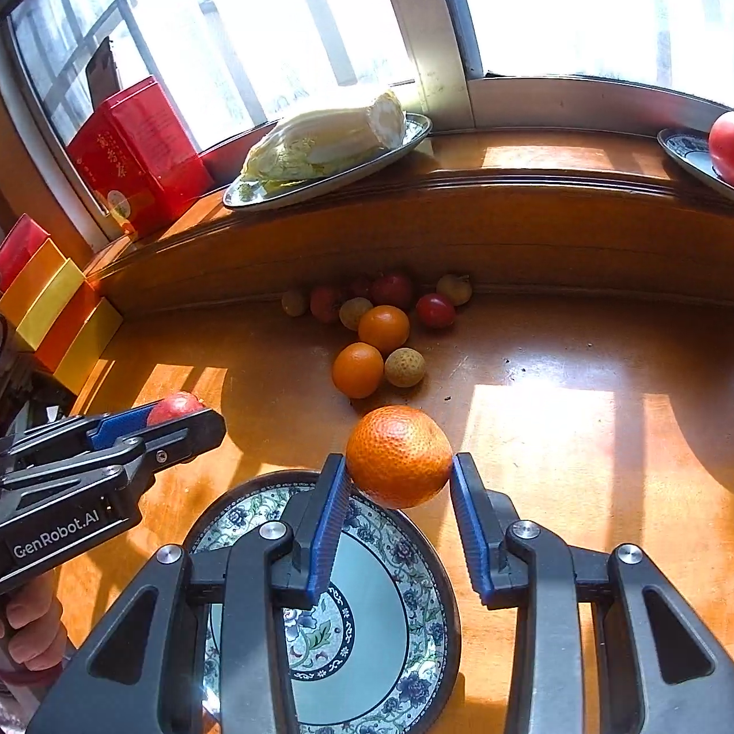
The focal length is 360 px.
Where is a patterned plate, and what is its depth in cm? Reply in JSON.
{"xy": [373, 657], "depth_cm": 13.3}
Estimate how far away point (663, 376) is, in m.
0.184
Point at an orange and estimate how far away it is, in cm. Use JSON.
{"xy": [399, 454], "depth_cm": 10.5}
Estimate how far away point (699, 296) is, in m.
0.201
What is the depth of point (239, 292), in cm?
33.6
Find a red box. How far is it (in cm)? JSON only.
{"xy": [133, 152], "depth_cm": 24.9}
